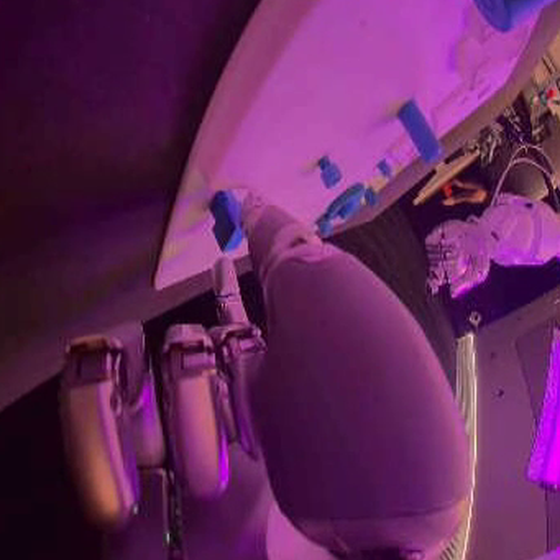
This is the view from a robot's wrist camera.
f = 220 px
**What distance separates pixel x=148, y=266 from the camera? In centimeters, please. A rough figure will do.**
about 15 centimeters

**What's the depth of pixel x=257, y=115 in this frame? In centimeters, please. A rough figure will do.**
about 8 centimeters

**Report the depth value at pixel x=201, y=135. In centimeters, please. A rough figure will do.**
about 9 centimeters

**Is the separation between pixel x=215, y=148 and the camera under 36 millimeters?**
no

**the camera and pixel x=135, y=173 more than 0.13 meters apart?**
no

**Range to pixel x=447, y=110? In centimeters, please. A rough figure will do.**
about 18 centimeters

